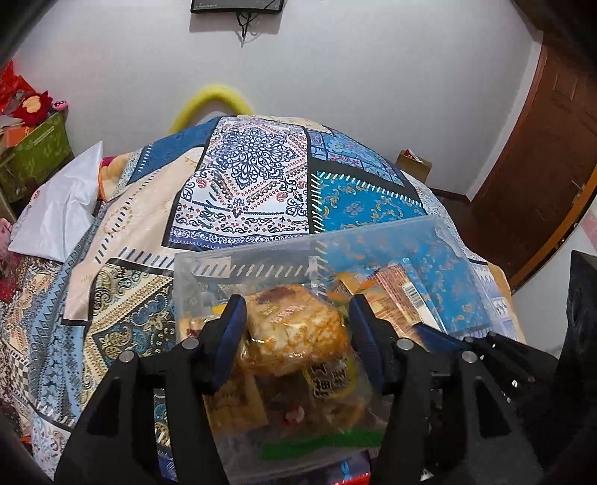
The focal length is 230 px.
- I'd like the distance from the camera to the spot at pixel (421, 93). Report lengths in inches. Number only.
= 39.3
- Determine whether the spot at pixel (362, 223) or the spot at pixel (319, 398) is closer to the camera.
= spot at pixel (319, 398)
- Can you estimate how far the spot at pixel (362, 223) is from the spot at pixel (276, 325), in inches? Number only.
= 9.0
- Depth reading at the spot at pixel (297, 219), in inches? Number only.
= 11.0
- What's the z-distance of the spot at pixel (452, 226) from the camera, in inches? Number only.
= 15.8
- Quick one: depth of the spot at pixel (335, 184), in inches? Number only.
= 12.8
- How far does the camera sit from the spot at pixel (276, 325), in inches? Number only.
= 4.3
